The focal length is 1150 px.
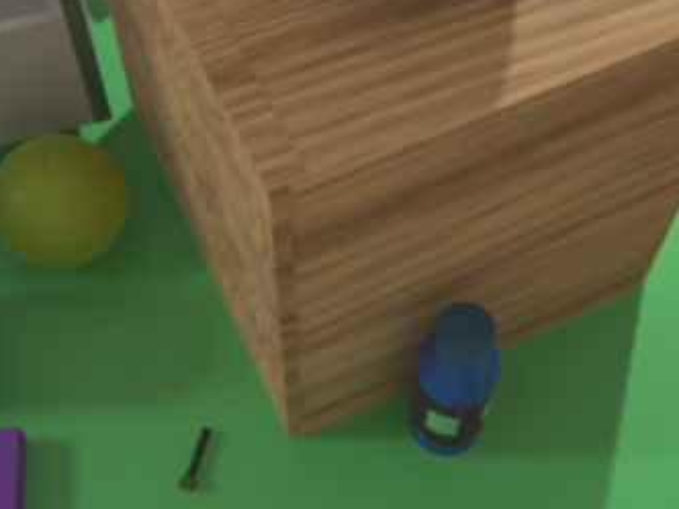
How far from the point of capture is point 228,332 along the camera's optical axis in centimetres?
71.8

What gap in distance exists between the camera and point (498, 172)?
0.513m

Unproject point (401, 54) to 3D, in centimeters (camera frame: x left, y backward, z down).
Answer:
(-2.6, -48.1, -8.4)

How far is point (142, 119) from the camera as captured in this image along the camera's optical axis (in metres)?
0.775

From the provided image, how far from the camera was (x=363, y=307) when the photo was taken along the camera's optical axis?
1.862 feet

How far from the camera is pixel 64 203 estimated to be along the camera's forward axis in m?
0.679

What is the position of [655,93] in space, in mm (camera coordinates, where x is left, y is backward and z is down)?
(-142, -518, -73)

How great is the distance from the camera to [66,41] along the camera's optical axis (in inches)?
27.55

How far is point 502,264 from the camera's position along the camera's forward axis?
0.602 metres

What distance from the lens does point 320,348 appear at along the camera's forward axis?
0.585 m
